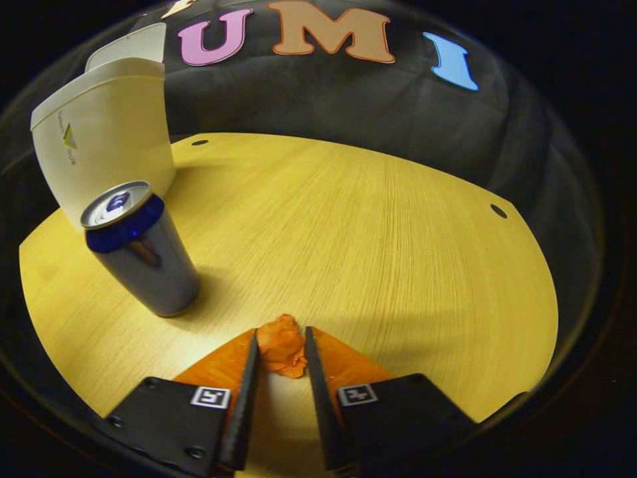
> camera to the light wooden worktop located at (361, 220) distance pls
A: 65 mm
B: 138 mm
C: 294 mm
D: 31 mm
C
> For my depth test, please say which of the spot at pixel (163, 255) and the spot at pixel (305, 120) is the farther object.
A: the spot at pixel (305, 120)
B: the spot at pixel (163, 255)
A
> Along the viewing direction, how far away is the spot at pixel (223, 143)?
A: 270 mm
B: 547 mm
B
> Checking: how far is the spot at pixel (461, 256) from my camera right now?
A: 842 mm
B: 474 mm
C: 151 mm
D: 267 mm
D
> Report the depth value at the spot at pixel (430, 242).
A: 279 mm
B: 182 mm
A
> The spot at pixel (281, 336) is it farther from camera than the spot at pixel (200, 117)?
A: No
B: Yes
A
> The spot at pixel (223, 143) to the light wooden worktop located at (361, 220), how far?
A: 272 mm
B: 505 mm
B
